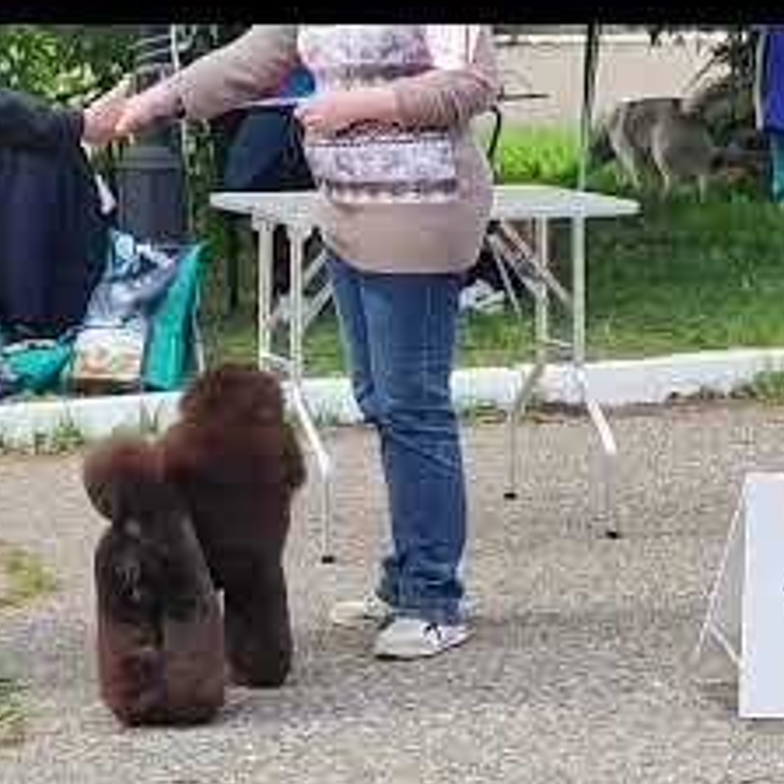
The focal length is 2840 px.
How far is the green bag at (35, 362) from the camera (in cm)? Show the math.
Edges: (0, 357), (71, 357)
True span ≈ 23.8 cm
Span in the image = 71 - 0 = 71 px
Depth = focal length · true span / span in the image = 2840 · 23.8 / 71 = 952.0 cm
